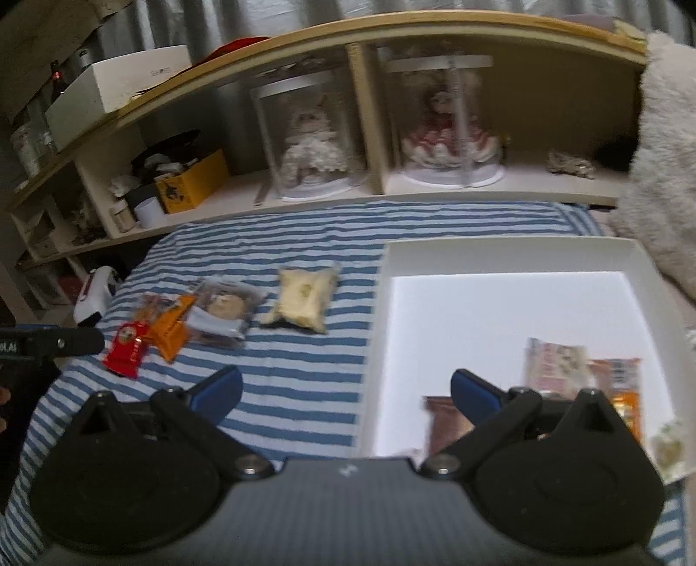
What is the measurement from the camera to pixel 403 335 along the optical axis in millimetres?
328

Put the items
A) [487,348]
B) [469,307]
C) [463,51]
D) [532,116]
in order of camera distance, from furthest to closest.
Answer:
[532,116], [463,51], [469,307], [487,348]

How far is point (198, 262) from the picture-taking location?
0.48 metres

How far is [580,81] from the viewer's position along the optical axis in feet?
1.53

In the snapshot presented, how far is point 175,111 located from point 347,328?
858 mm

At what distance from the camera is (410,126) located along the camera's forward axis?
1.717ft

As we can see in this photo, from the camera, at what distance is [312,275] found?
1.206 feet

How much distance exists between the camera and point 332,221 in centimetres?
49.3

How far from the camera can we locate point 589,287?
308 mm

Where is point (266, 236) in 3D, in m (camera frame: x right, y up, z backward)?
(-0.129, 0.093, -0.497)

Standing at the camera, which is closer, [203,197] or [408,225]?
[408,225]

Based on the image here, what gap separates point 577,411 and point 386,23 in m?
0.47

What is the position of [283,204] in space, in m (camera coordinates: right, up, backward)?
(-0.117, 0.163, -0.562)

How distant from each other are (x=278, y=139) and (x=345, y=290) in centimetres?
32.6

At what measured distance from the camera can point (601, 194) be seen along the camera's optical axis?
41.6 cm

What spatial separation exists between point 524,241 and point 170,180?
2.331ft

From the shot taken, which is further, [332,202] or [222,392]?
[332,202]

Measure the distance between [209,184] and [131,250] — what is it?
0.992ft

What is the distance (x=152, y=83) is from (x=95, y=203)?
339 millimetres

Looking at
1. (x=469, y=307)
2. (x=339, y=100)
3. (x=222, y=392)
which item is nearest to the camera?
(x=222, y=392)

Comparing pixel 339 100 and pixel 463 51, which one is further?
pixel 339 100

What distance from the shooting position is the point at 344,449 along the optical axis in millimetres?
257

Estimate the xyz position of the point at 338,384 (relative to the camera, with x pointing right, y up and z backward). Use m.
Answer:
(-0.009, -0.086, -0.304)
